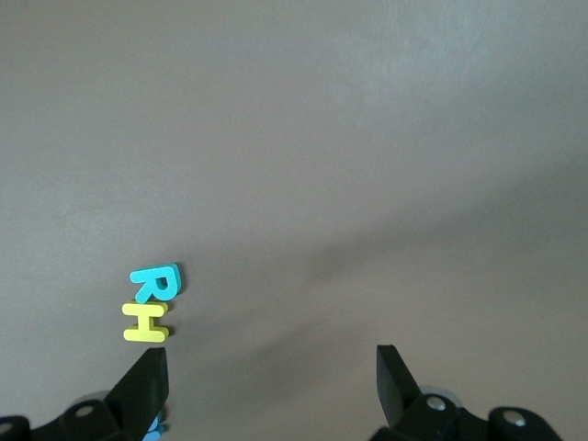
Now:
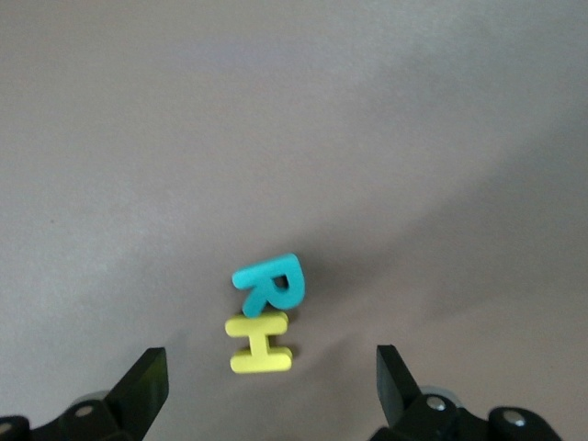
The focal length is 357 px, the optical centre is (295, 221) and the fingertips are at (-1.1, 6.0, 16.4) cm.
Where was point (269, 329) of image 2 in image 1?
[151, 313]
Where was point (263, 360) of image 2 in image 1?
[146, 334]
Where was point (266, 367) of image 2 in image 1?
[148, 338]
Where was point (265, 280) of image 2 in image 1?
[151, 279]
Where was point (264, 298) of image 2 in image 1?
[150, 291]
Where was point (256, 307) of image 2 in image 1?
[144, 297]
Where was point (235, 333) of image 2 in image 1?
[129, 313]
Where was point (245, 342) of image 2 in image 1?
[135, 320]
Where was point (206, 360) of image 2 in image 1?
[107, 330]
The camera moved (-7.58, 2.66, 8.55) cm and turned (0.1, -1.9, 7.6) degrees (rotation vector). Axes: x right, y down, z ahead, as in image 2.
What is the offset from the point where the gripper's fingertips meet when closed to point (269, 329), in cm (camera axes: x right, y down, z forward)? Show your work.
In image 1: (151, 313)
Lens distortion: small
With the camera's turn undone = (151, 313) rotated by (-0.1, 1.9, -7.6) degrees = (178, 330)
Shift in x = 178 - 269 = -91 px
Pixels from centre = 178 - 295 = -117 px
Depth = (focal length · move right - pixels from centre · move ahead) / shift = (357 · (-7.58) - (-117) · 8.55) / (-91) = (-2706.06 - (-1000.35)) / (-91) = -1705.71 / (-91) = 18.7 cm
Right of the camera = (x - centre x) · depth / focal length = (269 - 295) · 18.7 / 357 = -1.4 cm
Down from the camera = (y - centre y) · depth / focal length = (329 - 221) · 18.7 / 357 = 5.7 cm
Offset = (right, down, depth) - fingertips = (-1.4, 5.7, 18.7) - (-1.1, 6.0, 16.4) = (-0.3, -0.3, 2.3) cm
Is that point where the fingertips would close? no
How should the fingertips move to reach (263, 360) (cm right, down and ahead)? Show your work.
In image 1: (146, 334)
Lens distortion: small
With the camera's turn undone = (146, 334) rotated by (-0.1, 1.9, -7.6) degrees = (176, 351)
Shift in x = 176 - 263 = -87 px
Pixels from centre = 176 - 295 = -119 px
Depth = (focal length · move right - pixels from centre · move ahead) / shift = (357 · (-7.58) - (-119) · 8.55) / (-87) = (-2706.06 - (-1017.45)) / (-87) = -1688.61 / (-87) = 19.4 cm
Right of the camera = (x - centre x) · depth / focal length = (263 - 295) · 19.4 / 357 = -1.7 cm
Down from the camera = (y - centre y) · depth / focal length = (360 - 221) · 19.4 / 357 = 7.6 cm
Offset = (right, down, depth) - fingertips = (-1.7, 7.6, 19.4) - (-1.1, 6.0, 16.4) = (-0.6, 1.6, 3.0) cm
Is that point where the fingertips would close? no
